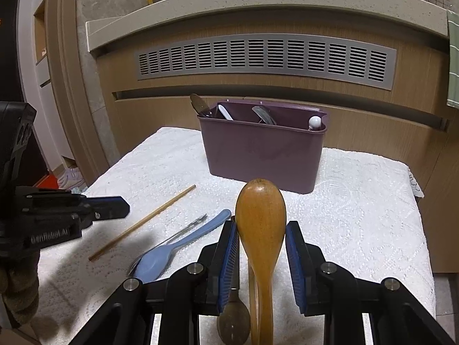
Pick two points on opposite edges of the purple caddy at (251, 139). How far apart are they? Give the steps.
True span: about 18.0 cm
Endpoints: (200, 129), (321, 154)
Apparent span = sqrt((321 - 200)^2 + (154 - 129)^2) = 124 px
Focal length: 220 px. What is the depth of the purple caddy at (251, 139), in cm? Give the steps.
Depth = focal length * true span / apparent span = 220 * 18.0 / 124 = 31.9 cm
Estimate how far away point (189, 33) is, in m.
0.372
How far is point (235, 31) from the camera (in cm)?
35.1
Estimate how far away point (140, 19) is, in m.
0.346
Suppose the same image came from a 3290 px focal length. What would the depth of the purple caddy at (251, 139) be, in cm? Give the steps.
Depth = focal length * true span / apparent span = 3290 * 18.0 / 124 = 477.6 cm
